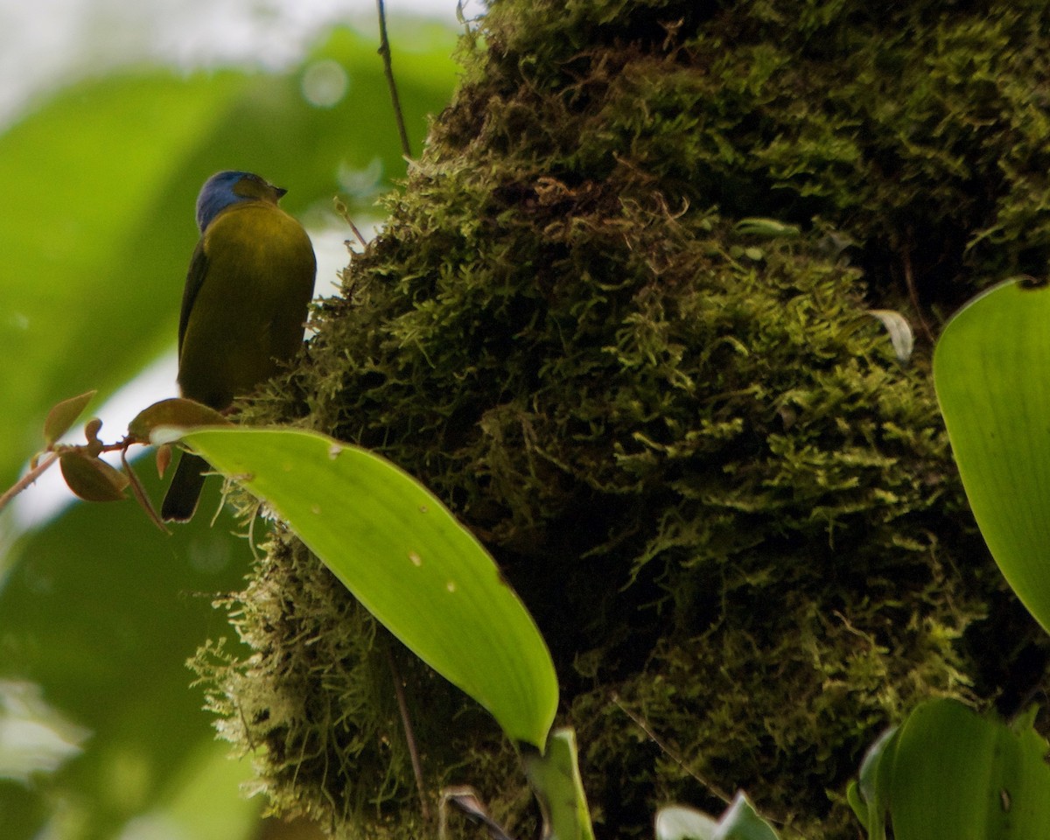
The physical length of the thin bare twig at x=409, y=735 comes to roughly 5.9 cm.
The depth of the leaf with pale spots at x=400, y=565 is 38.2 cm.
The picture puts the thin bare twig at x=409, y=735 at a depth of 45.9 cm.
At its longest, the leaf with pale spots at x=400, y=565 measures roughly 12.0 cm.
